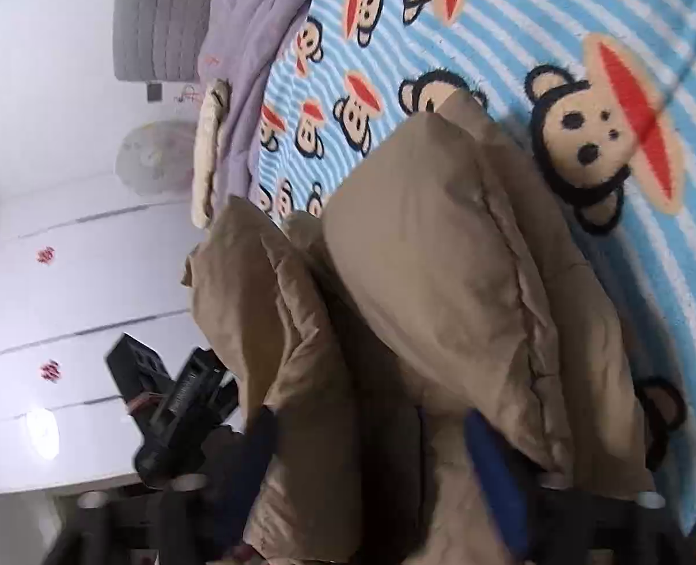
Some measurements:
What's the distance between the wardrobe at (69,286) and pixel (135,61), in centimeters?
125.8
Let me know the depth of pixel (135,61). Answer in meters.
1.209
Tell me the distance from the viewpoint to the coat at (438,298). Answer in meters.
0.090
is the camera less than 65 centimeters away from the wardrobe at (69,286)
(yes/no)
No.
